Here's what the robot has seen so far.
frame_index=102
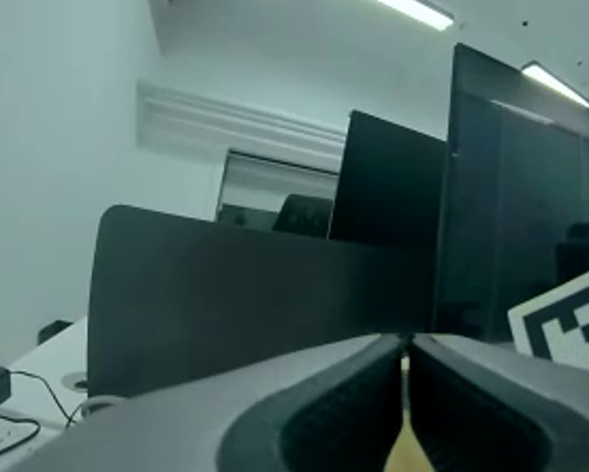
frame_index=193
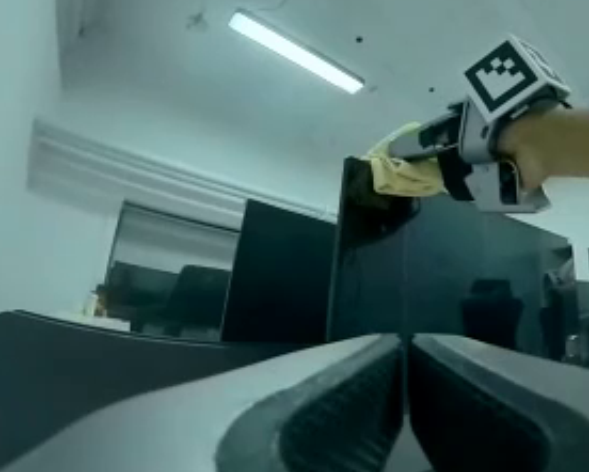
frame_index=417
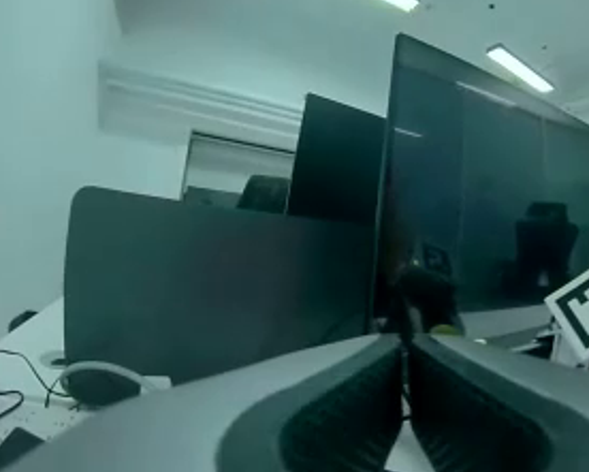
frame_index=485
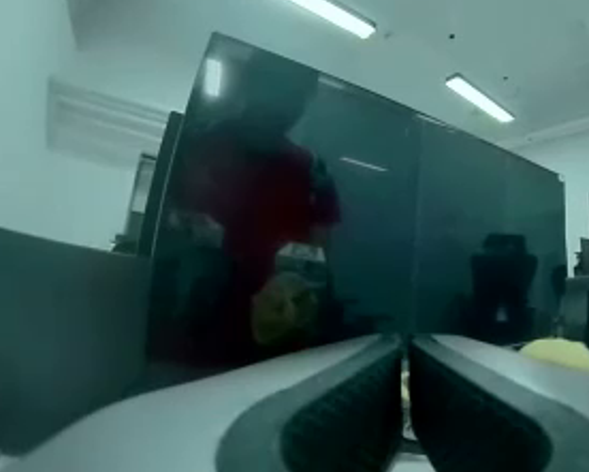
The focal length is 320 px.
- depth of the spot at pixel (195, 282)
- Approximately 282 millimeters.
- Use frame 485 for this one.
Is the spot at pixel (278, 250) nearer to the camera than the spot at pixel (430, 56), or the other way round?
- The spot at pixel (278, 250).
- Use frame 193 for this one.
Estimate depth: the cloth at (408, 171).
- Approximately 338 millimeters.
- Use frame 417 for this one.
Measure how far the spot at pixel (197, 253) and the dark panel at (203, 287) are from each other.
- Approximately 41 millimeters.
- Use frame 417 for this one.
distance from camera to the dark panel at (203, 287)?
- Approximately 400 millimeters.
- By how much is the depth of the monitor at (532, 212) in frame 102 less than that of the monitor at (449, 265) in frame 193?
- 113 millimeters.
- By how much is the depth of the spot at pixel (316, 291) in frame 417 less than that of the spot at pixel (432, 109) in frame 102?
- 3124 millimeters.
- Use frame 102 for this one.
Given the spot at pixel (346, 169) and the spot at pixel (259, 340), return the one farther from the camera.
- The spot at pixel (346, 169).
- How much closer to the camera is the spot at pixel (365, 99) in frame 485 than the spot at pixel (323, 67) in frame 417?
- 3050 millimeters.
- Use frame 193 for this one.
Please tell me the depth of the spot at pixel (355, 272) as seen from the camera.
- Approximately 331 millimeters.
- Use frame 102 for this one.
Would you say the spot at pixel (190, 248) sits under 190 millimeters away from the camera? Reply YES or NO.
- NO.
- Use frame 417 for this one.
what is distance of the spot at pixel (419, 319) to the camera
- Approximately 344 millimeters.
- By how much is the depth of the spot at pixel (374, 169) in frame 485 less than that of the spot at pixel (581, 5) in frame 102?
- 1366 millimeters.
